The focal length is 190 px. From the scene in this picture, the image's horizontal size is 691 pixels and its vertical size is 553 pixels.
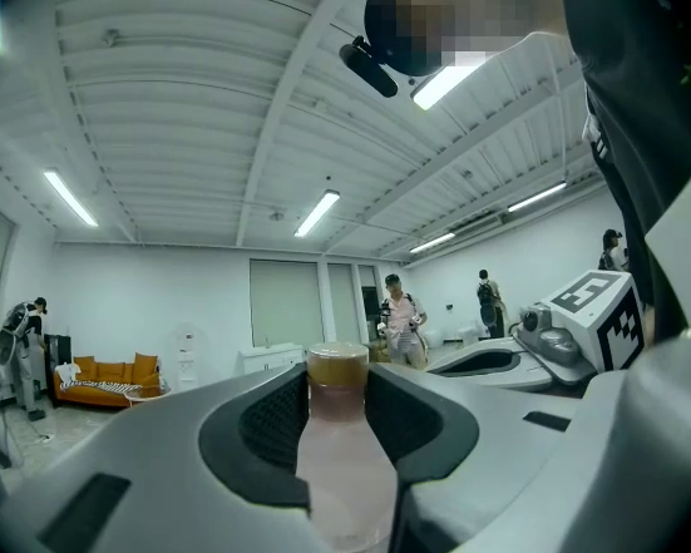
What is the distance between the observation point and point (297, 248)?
4400 mm

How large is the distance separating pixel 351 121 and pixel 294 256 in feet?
11.24

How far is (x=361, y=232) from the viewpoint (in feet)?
14.54

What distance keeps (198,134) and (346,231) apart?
3151mm

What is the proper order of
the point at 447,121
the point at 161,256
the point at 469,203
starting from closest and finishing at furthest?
1. the point at 447,121
2. the point at 161,256
3. the point at 469,203

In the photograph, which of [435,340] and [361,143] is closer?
[361,143]

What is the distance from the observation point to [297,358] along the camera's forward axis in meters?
3.43

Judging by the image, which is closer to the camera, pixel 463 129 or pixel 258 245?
pixel 463 129

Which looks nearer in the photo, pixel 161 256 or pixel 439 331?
pixel 161 256

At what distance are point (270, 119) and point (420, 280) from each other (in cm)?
620.8

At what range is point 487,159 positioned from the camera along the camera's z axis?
2.32 metres

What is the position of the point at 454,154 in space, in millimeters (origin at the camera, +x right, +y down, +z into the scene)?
(1441, -1579, 2053)

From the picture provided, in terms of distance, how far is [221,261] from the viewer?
3513 millimetres

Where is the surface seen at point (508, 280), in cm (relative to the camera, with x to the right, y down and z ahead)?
(435.4, 9.9, 423.1)

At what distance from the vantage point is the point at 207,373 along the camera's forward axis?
111.02 inches

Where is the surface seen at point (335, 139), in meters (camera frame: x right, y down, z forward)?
(-0.096, -1.553, 1.871)

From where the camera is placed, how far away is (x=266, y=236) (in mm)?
3857

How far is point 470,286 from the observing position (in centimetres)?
506.7

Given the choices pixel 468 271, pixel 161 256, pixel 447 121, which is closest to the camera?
pixel 447 121

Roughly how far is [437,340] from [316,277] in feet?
13.39

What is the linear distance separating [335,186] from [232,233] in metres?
2.36

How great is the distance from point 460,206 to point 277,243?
4.19 meters

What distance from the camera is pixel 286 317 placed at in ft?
13.64
